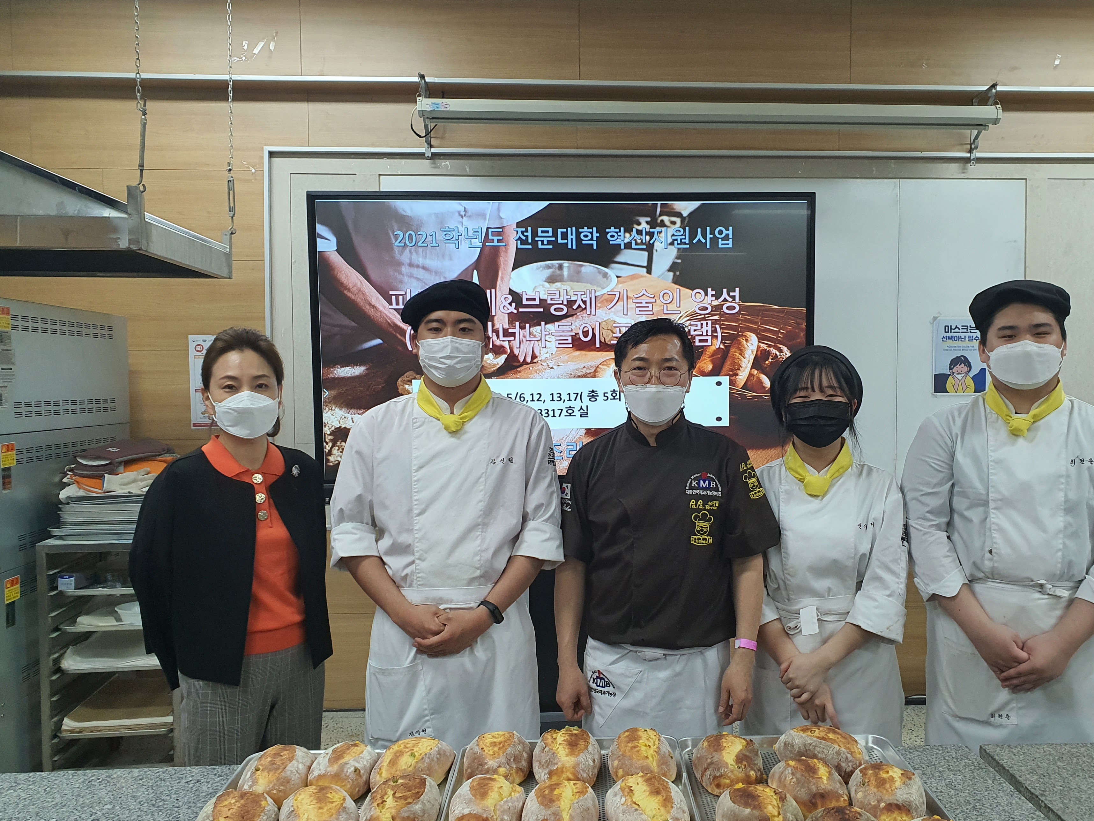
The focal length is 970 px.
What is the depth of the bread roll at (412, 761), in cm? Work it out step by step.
Edge pixels: (375, 765), (454, 758)
Real size ≈ 14.1 cm
Size in the image = √((454 - 375)² + (765 - 758)²) = 79 px
Depth = focal length × real size / size in the image = 970 × 14.1 / 79 = 173.1 cm
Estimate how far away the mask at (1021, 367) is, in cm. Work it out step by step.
Edge pixels: (988, 364), (1061, 364)
Real size ≈ 14.7 cm
Size in the image = 1061 - 988 = 73 px
Depth = focal length × real size / size in the image = 970 × 14.7 / 73 = 195.3 cm
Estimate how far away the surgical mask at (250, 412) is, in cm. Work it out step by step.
Edge pixels: (214, 414), (278, 413)
Real size ≈ 13.0 cm
Size in the image = √((278 - 214)² + (414 - 413)²) = 64 px
Depth = focal length × real size / size in the image = 970 × 13.0 / 64 = 197.0 cm
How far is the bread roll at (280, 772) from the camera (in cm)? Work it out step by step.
Edge pixels: (304, 747), (277, 807)
Real size ≈ 11.1 cm
Size in the image = √((304 - 277)² + (807 - 747)²) = 66 px
Depth = focal length × real size / size in the image = 970 × 11.1 / 66 = 163.1 cm
